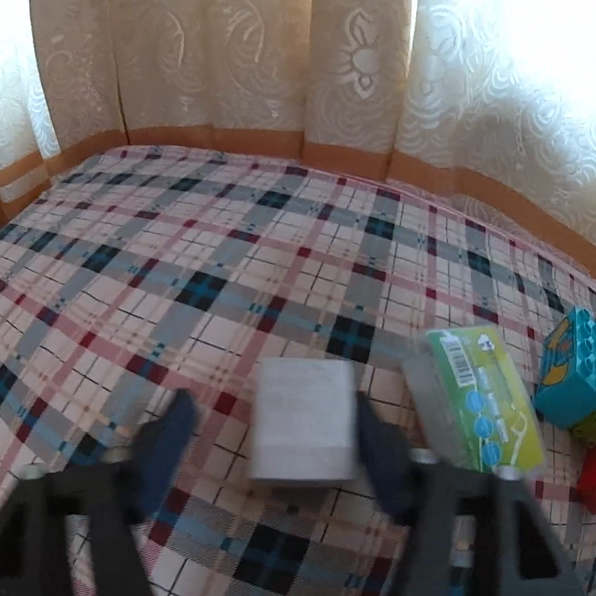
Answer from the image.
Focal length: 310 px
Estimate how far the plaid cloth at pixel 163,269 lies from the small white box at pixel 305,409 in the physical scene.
About 12.1 centimetres apart.
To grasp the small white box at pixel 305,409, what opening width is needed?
The small white box at pixel 305,409: about 3.6 centimetres.
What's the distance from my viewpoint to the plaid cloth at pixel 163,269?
Looks like 17.5 centimetres.
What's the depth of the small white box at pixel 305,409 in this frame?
Looks like 10.4 centimetres.
